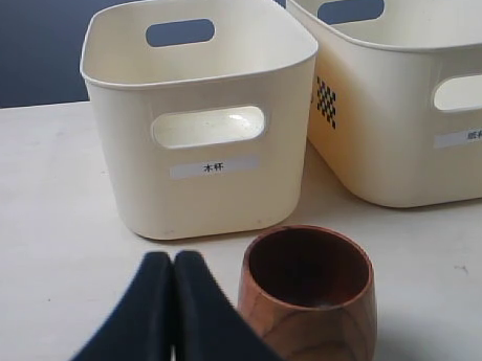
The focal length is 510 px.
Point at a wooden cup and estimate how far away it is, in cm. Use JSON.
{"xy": [310, 297], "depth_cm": 34.6}
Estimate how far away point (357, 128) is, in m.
0.441
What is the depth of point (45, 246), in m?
0.460
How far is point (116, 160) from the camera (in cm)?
41.1
